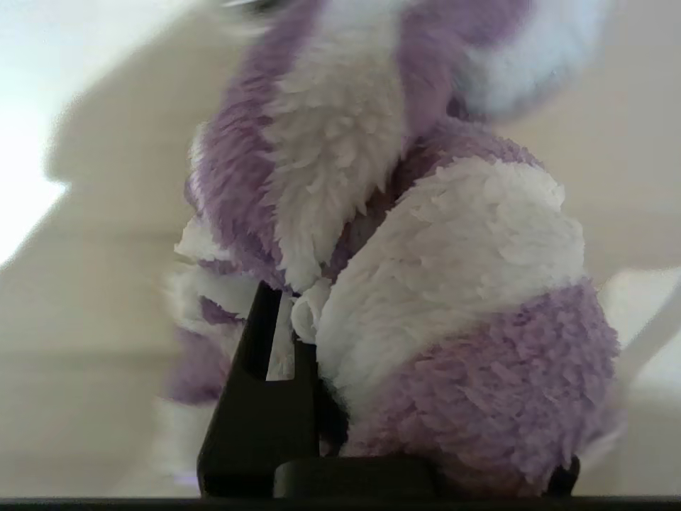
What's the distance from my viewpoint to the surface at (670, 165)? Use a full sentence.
The distance from the camera to the surface at (670, 165) is 15.0 cm.
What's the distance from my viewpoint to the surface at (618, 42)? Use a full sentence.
The distance from the camera to the surface at (618, 42) is 14.0 cm.
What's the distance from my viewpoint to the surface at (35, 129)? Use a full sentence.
The distance from the camera to the surface at (35, 129) is 15.2 cm.
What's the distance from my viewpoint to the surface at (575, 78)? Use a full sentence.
The distance from the camera to the surface at (575, 78) is 14.3 cm.
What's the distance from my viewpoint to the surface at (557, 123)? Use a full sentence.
The distance from the camera to the surface at (557, 123) is 14.6 cm.
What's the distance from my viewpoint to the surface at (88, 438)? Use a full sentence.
The distance from the camera to the surface at (88, 438) is 18.7 cm.
